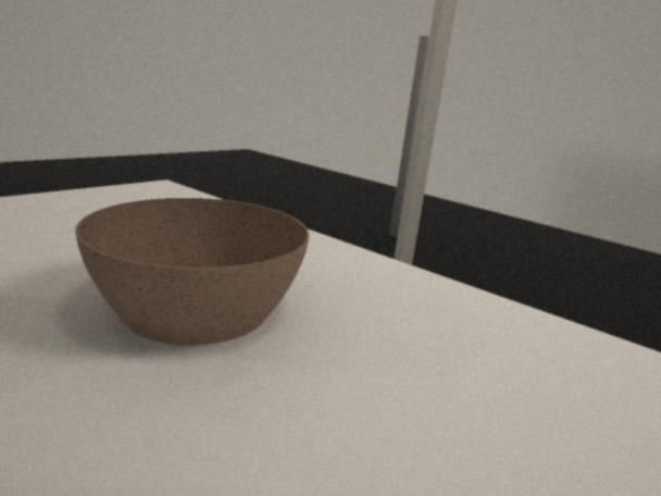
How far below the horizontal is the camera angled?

20 degrees.

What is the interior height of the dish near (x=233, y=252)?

1.8 inches.

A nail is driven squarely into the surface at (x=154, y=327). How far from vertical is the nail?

62 degrees.

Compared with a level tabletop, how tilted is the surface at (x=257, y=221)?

77 degrees.

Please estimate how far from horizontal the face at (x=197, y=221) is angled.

74 degrees.

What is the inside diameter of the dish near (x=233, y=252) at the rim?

4.7 inches.

